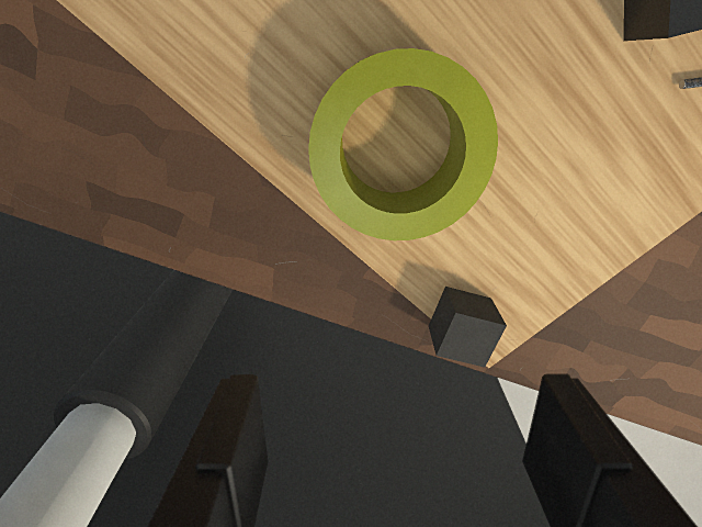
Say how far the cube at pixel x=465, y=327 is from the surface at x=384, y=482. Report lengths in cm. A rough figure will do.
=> The cube at pixel x=465, y=327 and the surface at x=384, y=482 are 47 centimeters apart.
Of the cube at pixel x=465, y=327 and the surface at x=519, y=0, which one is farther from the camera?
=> Of the pair the surface at x=519, y=0 and the cube at pixel x=465, y=327, the one farther out is the cube at pixel x=465, y=327.
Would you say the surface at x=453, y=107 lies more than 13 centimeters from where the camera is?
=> yep
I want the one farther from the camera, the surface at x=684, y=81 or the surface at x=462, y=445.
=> Of the surface at x=684, y=81 and the surface at x=462, y=445, the more remote from the camera is the surface at x=462, y=445.
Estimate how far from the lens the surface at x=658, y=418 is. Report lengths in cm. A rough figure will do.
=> From the lens, the surface at x=658, y=418 is about 41 centimeters away.
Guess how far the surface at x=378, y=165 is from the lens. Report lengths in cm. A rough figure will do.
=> From where the picture was taken, the surface at x=378, y=165 is about 31 centimeters away.
